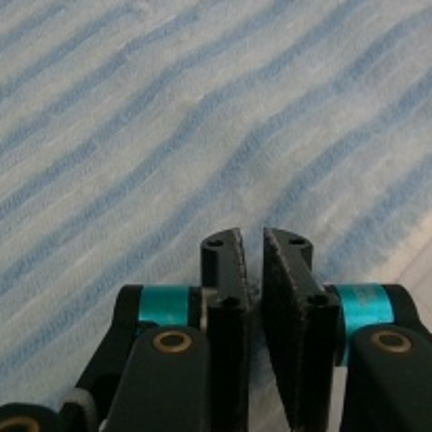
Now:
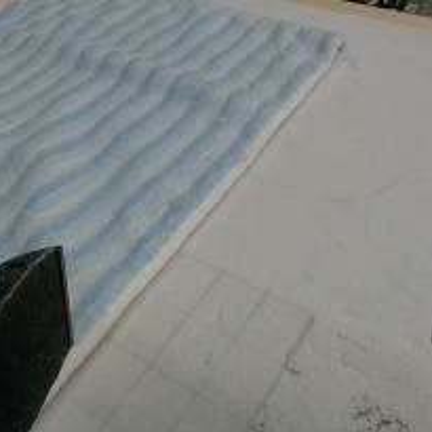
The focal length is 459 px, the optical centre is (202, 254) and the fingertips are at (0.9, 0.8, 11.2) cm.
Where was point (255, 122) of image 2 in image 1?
out of view
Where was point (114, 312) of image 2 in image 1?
[430, 227]
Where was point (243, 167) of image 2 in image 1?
out of view
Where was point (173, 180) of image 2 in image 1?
out of view
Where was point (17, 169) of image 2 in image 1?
out of view
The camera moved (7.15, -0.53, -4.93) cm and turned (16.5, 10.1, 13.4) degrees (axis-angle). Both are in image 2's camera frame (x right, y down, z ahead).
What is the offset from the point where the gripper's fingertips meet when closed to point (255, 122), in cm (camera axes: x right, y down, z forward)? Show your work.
Match in image 1: out of view, so can't triangulate
Depth by eye ≈ 24.9 cm
Right of the camera = (x - centre x) · depth / focal length = (255 - 202) · 24.9 / 459 = 2.9 cm
Down from the camera = (y - centre y) · depth / focal length = (122 - 254) · 24.9 / 459 = -7.2 cm
Offset = (right, down, depth) - fingertips = (2.9, -7.2, 24.9) - (0.9, 0.8, 11.2) = (2.0, -8.0, 13.7) cm
Between the fingers? no
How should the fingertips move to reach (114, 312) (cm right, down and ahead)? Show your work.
Match in image 1: (430, 227)
Lens distortion: small
Corrected for the turn = (430, 227) rotated by (-16.5, -10.1, -13.4) degrees = (342, 317)
Parallax in x = 342 - 114 = 228 px
Pixels from centre = 342 - 202 = 140 px
Depth = (focal length · move right - pixels from centre · move ahead) / parallax = (459 · 7.15 - 140 · (-4.93)) / 228 = (3281.85 - (-690.2)) / 228 = 3972.05 / 228 = 17.4 cm
Right of the camera = (x - centre x) · depth / focal length = (114 - 202) · 17.4 / 459 = -3.3 cm
Down from the camera = (y - centre y) · depth / focal length = (312 - 254) · 17.4 / 459 = 2.2 cm
Offset = (right, down, depth) - fingertips = (-3.3, 2.2, 17.4) - (0.9, 0.8, 11.2) = (-4.2, 1.4, 6.2) cm
Between the fingers? no
